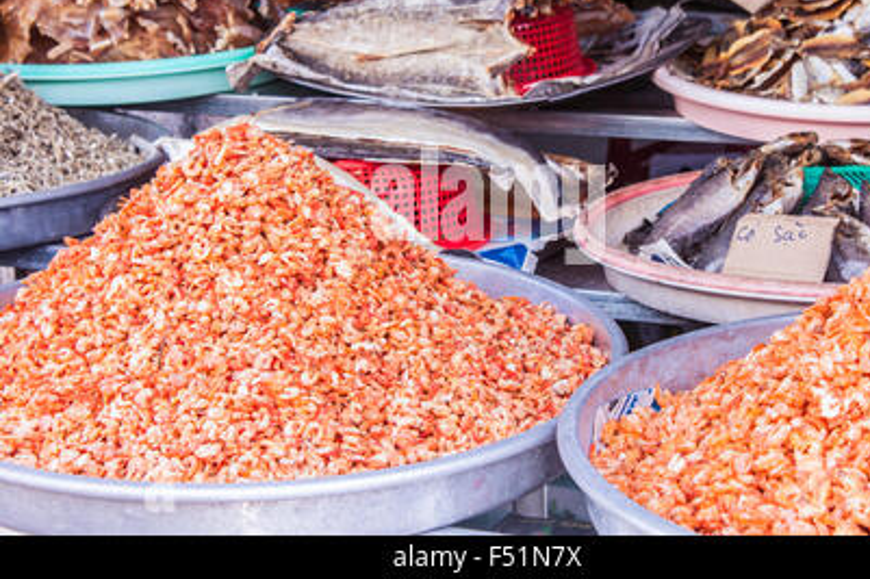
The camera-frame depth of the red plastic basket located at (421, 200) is 1.84 m.
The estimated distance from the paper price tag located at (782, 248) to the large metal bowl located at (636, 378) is 0.24 m.
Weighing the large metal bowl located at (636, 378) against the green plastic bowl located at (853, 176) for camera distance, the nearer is the large metal bowl.
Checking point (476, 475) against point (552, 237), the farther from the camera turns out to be point (552, 237).
